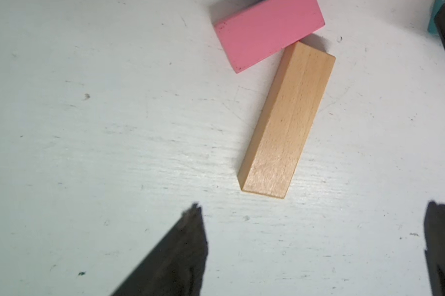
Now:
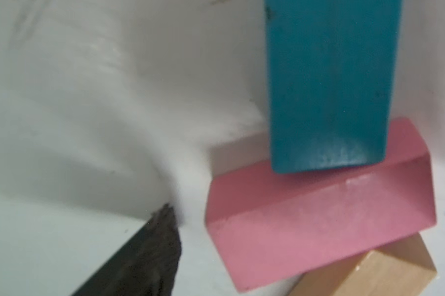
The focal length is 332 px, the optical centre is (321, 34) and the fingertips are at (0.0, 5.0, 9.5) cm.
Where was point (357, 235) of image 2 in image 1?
[289, 31]
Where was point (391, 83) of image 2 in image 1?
out of view
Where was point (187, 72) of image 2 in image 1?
out of view
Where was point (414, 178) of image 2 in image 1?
out of view
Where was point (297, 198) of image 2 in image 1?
[256, 9]
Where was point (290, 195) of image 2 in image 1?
[252, 8]
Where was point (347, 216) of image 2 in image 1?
[281, 19]
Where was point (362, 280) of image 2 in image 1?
[298, 63]
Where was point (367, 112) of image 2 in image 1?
out of view
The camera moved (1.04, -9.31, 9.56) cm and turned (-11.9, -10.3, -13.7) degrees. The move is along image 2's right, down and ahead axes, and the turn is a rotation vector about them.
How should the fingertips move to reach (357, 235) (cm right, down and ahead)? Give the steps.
Same point in image 1: (289, 31)
Lens distortion: small
With the camera's turn undone = (289, 31) rotated by (11.9, 10.3, 13.7) degrees = (359, -39)
Disparity in y = -39 - 235 = -274 px
Pixels from centre = -39 - 34 = -73 px
Depth = (focal length * move down - pixels from centre * move ahead) / disparity = (332 * (-9.31) - (-73) * 9.56) / (-274) = (-3090.92 - (-697.88)) / (-274) = -2393.04 / (-274) = 8.7 cm
Right of the camera: about 0.9 cm
Down from the camera: about 5.0 cm
Offset = (right, down, depth) - fingertips = (0.9, 5.0, 8.7) - (0.0, 5.0, 9.5) = (0.9, 0.0, -0.8) cm
Would the fingertips close on that exact spot? yes
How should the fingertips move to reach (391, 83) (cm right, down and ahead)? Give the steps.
Same point in image 1: out of view, so can't triangulate
Depth by eye: about 7.6 cm
Right of the camera = (x - centre x) * depth / focal length = (391 - 321) * 7.6 / 332 = 1.6 cm
Down from the camera = (y - centre y) * depth / focal length = (83 - 34) * 7.6 / 332 = 1.1 cm
Offset = (right, down, depth) - fingertips = (1.6, 1.1, 7.6) - (0.0, 5.0, 9.5) = (1.6, -3.9, -1.9) cm
Would the fingertips close on that exact spot? no
